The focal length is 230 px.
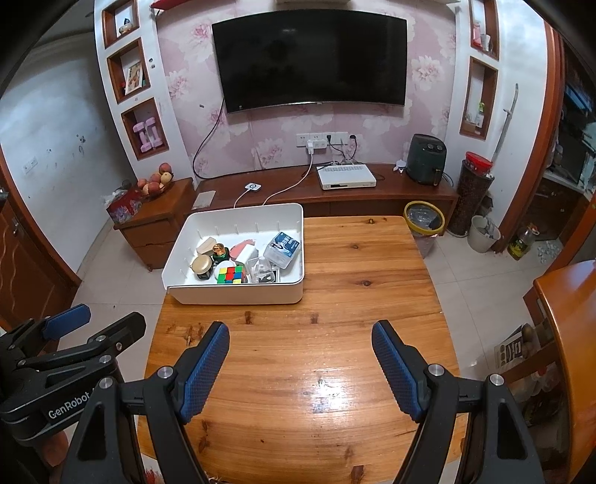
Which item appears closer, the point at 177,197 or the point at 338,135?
the point at 177,197

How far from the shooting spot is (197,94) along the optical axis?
3.136 ft

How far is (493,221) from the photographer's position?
1225 mm

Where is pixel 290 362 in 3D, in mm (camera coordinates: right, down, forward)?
(-20, 176, 381)

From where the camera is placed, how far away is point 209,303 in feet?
1.478

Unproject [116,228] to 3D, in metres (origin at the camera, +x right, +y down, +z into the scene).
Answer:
(-1.117, -0.204, 1.045)

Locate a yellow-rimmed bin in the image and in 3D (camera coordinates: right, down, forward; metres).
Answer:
(425, 220), at (0.699, -0.240, 1.156)

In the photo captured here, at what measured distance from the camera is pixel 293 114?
44.77 inches

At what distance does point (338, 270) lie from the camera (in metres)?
0.504

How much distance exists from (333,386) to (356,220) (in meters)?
0.429

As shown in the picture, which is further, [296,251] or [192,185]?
[192,185]

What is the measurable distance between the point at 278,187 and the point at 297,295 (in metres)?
0.964

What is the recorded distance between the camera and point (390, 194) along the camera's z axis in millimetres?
1159

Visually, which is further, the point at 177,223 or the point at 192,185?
the point at 192,185

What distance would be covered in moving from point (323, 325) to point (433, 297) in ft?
0.820

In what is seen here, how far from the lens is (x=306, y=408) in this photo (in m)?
0.324

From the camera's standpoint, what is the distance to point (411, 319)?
41.4cm

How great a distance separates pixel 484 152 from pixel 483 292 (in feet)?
3.275
